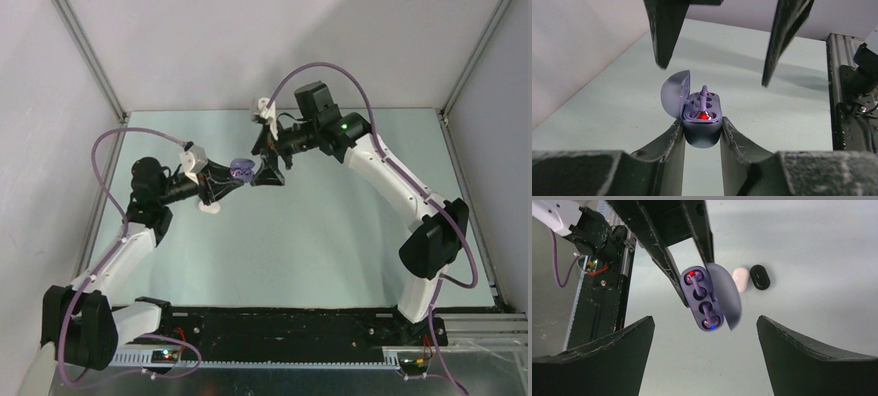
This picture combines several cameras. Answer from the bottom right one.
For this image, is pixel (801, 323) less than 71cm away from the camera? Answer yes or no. yes
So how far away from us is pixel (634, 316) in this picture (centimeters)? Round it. 45cm
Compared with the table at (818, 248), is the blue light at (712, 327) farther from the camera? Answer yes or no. no
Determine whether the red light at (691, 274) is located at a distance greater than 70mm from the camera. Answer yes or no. yes
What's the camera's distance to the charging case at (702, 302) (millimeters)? 163mm
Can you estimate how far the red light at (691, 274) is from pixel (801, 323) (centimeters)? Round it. 35cm
